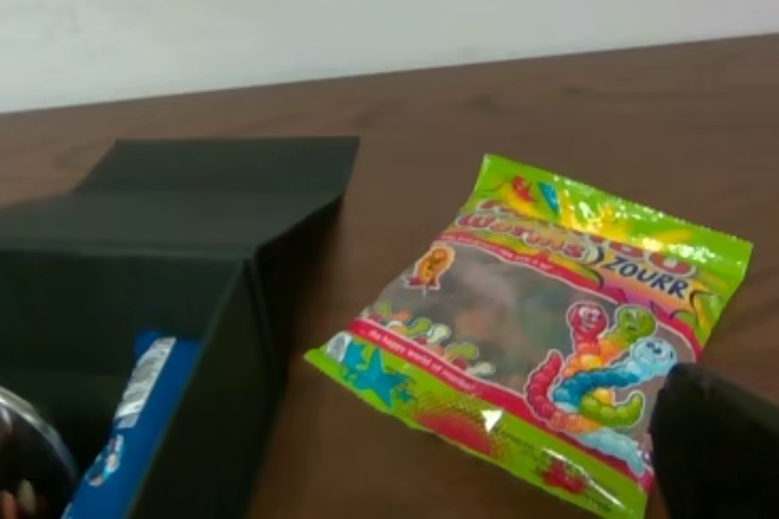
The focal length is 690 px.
If the gummy bag near (516, 347) is the target, which direction of camera turn would worsen the aim, left or right?
left
If a grasp were aimed at the exact centre of this view, on which side of the box near (13, 290) would the gripper close, right or left?
right
To spot the box near (13, 290) near the end of an edge-to-edge sweep of the photo, should the sweep begin at the left or right edge?
right
